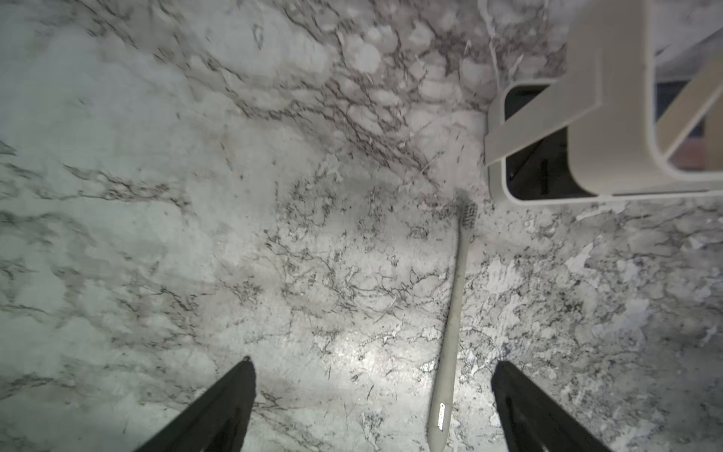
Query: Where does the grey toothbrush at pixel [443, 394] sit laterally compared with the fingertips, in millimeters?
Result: Right: 56 millimeters.
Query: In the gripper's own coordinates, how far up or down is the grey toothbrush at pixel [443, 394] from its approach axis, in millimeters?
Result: Down: 105 millimeters.
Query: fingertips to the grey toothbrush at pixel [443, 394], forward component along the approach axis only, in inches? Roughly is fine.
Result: 2 inches.
